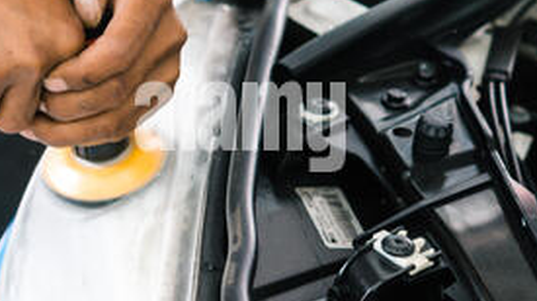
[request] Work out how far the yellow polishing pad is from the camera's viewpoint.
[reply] 83.0 cm
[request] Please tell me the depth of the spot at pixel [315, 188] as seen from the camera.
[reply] 84.3 cm
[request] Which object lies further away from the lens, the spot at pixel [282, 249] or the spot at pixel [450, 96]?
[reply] the spot at pixel [450, 96]
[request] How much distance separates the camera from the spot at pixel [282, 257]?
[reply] 77.7 cm
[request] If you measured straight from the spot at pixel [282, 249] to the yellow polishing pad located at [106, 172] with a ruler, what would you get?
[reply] 13.1 cm
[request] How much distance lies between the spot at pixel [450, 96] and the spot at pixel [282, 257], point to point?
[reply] 20.4 cm
